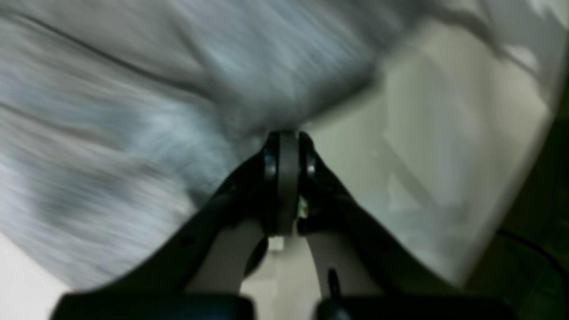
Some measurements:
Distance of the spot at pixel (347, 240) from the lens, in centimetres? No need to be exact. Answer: approximately 7 cm
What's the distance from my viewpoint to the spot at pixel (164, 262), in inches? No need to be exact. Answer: approximately 2 in
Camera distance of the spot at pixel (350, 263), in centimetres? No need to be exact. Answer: approximately 6 cm
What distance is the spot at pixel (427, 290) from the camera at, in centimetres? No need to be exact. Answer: approximately 5 cm
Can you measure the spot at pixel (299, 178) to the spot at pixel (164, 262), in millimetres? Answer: approximately 55 mm
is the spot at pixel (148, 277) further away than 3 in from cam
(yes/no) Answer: no
